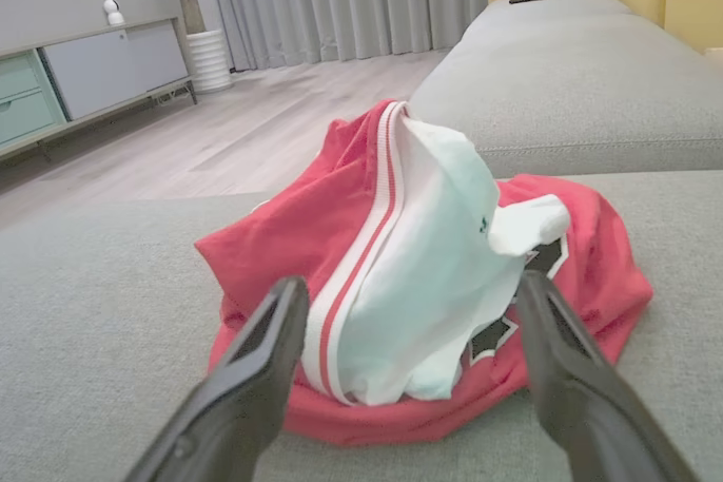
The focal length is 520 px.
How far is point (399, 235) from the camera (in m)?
0.202
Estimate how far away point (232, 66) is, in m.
4.153
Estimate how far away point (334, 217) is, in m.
0.217
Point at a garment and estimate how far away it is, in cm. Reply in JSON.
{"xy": [411, 237], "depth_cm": 19.8}
